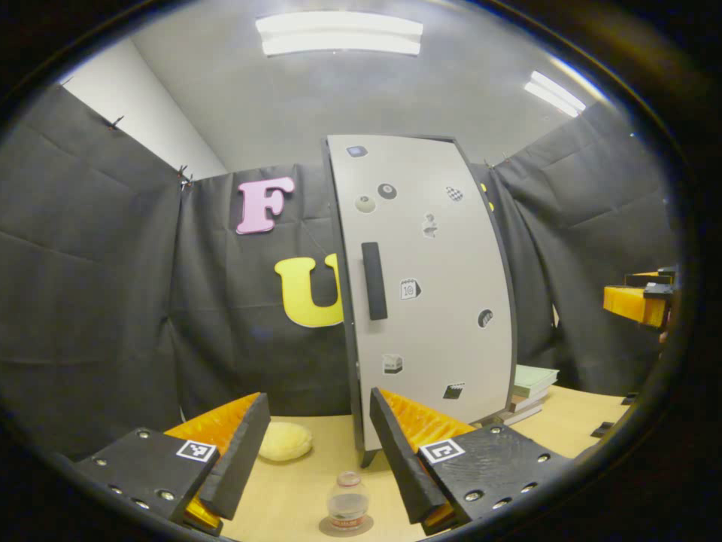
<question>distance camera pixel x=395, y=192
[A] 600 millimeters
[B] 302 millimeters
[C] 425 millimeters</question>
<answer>A</answer>
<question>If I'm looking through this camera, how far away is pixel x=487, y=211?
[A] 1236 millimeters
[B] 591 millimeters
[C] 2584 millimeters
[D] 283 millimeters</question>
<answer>B</answer>
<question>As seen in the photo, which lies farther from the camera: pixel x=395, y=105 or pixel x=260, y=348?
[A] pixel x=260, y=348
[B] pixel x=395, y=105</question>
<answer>B</answer>
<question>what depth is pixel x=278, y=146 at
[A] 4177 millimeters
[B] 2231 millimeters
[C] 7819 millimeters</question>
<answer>B</answer>
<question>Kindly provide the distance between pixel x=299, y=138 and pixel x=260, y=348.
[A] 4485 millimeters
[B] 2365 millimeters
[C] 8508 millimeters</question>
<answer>B</answer>
